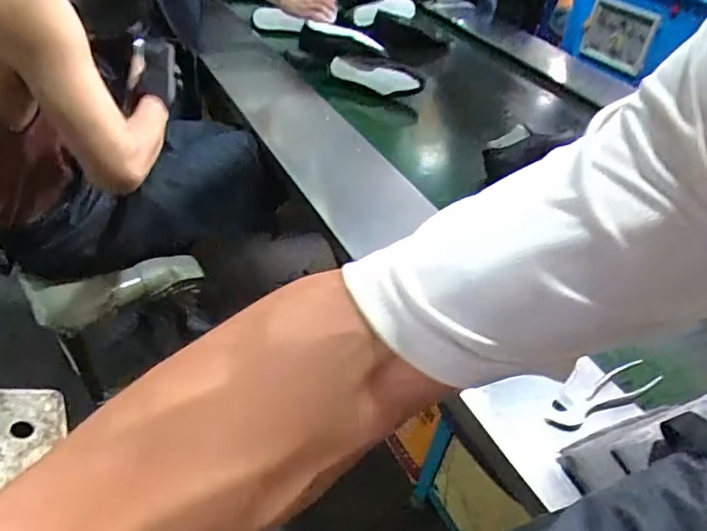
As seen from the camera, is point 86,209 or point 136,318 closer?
point 86,209

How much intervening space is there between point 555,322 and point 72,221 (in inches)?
38.81

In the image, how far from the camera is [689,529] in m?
0.475

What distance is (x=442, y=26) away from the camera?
8.298ft

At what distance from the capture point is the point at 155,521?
0.603 feet

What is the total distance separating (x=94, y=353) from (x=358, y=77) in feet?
3.055

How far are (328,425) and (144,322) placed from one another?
3.466 ft

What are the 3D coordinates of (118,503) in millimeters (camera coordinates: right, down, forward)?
(-79, 80, 181)

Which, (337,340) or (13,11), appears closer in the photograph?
(337,340)

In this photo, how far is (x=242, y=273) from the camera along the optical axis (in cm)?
122.6

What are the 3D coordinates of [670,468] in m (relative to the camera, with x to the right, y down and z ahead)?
(0.308, 0.197, 0.525)

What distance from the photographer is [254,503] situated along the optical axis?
20.4cm

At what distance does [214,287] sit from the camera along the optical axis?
47.35 inches

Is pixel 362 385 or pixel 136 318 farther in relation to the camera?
pixel 136 318

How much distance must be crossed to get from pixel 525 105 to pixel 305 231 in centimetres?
122.6

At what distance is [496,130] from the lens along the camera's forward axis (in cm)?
203.8

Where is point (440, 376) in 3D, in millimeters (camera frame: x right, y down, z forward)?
(37, 47, 228)

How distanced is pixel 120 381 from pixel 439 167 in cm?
134.1

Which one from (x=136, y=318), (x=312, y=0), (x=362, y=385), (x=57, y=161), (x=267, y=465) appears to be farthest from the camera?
(x=312, y=0)

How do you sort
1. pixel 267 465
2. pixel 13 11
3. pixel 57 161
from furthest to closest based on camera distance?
pixel 57 161 > pixel 13 11 > pixel 267 465

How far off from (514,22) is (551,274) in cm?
242.5

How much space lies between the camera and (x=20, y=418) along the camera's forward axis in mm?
556

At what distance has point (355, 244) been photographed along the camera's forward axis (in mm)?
1068
